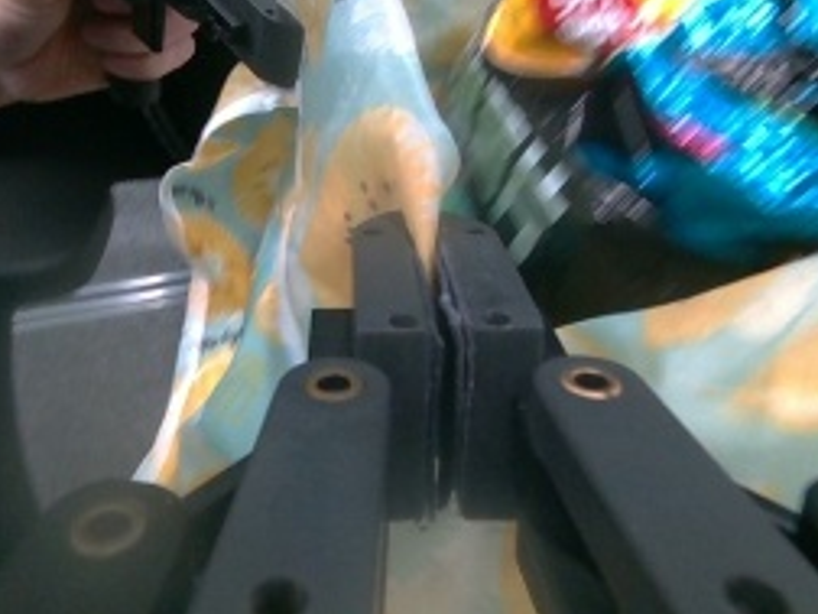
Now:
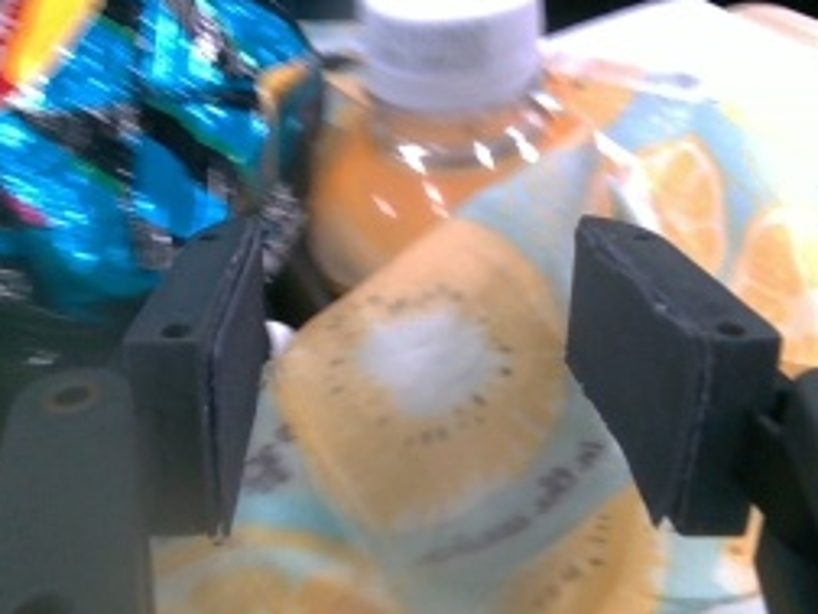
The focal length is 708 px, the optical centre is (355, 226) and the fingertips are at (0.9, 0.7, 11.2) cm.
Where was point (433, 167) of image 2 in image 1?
out of view
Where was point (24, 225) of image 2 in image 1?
[692, 161]
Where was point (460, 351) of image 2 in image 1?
out of view
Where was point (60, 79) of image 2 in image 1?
[703, 23]
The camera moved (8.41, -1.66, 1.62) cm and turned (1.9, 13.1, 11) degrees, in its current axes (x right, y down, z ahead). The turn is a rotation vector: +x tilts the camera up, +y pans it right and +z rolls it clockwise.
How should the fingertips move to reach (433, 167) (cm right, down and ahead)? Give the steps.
In image 1: out of view, so can't triangulate
Depth ≈ 12.1 cm
Right of the camera = (x - centre x) * depth / focal length = (433 - 355) * 12.1 / 708 = 1.3 cm
Down from the camera = (y - centre y) * depth / focal length = (167 - 226) * 12.1 / 708 = -1.0 cm
Offset = (right, down, depth) - fingertips = (1.3, -1.0, 12.1) - (0.9, 0.7, 11.2) = (0.4, -1.7, 0.9) cm
If I closed now, would that point be between the fingertips? maybe
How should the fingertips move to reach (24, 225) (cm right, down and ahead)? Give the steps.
In image 1: (692, 161)
Lens distortion: small
Corrected for the turn = (692, 161) rotated by (-1.9, -13.1, -11) degrees = (496, 145)
Parallax in x = 496 - 24 = 472 px
Pixels from centre = 496 - 355 = 141 px
Depth = (focal length * move right - pixels from centre * move ahead) / parallax = (708 * 8.41 - 141 * 1.62) / 472 = (5954.28 - 228.42) / 472 = 5725.86 / 472 = 12.1 cm
Right of the camera = (x - centre x) * depth / focal length = (24 - 355) * 12.1 / 708 = -5.7 cm
Down from the camera = (y - centre y) * depth / focal length = (225 - 226) * 12.1 / 708 = 0.0 cm
Offset = (right, down, depth) - fingertips = (-5.7, 0.0, 12.1) - (0.9, 0.7, 11.2) = (-6.6, -0.7, 0.9) cm
If I closed now, would that point be between the fingertips? no
